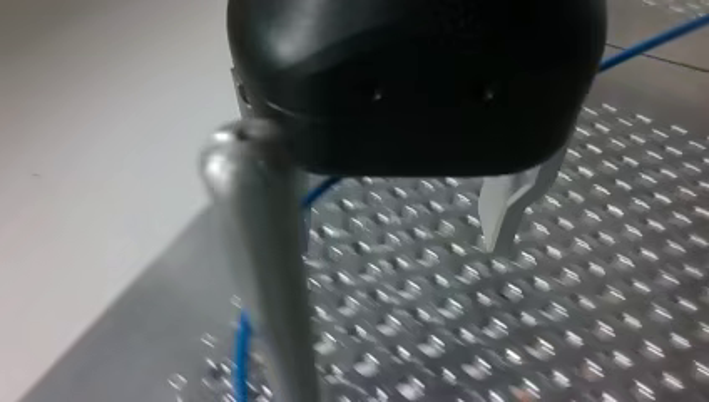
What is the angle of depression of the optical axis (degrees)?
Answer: 50 degrees
